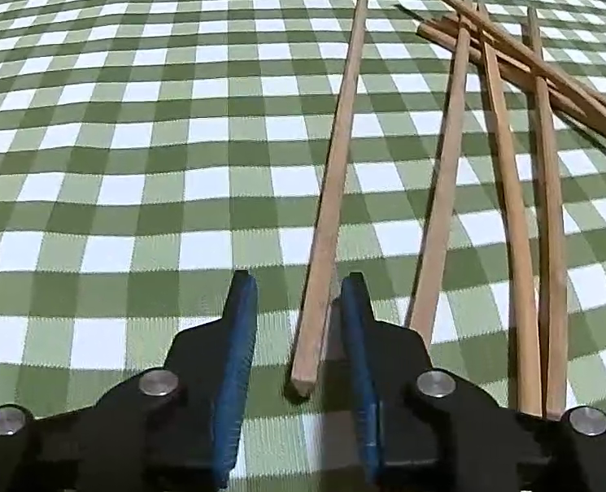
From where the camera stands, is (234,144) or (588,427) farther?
(234,144)

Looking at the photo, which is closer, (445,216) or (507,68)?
(445,216)

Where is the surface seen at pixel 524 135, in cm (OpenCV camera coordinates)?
(9.2, -4.3, 19.0)

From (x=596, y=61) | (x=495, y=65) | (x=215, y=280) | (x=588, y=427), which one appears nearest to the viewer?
(x=588, y=427)

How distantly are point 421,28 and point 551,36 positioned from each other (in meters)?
0.09

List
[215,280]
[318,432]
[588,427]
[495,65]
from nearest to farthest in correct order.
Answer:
[588,427], [318,432], [215,280], [495,65]

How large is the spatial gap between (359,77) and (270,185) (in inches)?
3.06

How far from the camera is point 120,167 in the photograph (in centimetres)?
16.5

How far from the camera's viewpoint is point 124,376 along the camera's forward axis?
11.8 cm

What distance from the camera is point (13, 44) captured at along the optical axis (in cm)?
21.8

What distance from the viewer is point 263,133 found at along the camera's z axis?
18.1 cm

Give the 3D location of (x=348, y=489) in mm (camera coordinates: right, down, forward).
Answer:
(10, 56, 104)

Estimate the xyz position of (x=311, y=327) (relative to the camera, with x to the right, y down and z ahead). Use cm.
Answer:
(0.2, 2.1, 12.6)

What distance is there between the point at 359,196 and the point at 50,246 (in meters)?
0.10

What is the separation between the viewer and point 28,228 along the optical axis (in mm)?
142

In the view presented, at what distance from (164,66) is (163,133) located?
1.96 inches

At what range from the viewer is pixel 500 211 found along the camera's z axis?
0.525ft

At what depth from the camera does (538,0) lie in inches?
11.52

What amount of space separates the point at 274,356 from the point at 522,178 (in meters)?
0.11

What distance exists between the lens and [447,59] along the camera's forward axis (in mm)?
224

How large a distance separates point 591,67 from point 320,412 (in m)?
0.24

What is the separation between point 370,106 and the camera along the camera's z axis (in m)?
0.20

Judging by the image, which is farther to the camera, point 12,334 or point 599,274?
point 599,274
